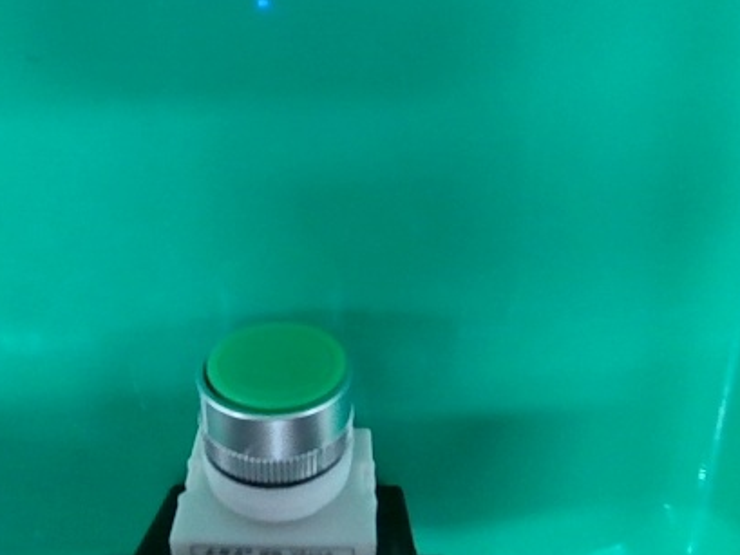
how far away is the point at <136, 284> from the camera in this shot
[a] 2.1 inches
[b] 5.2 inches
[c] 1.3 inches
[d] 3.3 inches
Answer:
[b] 5.2 inches
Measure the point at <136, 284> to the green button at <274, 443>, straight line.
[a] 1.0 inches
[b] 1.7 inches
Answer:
[b] 1.7 inches
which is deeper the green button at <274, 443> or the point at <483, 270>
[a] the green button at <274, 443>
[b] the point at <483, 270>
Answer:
[b] the point at <483, 270>
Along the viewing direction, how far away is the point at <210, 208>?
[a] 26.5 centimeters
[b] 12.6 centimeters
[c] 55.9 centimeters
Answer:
[b] 12.6 centimeters
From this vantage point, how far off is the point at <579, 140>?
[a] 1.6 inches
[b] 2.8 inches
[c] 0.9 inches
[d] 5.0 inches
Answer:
[d] 5.0 inches
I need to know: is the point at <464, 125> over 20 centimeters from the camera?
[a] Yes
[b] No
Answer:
[b] No
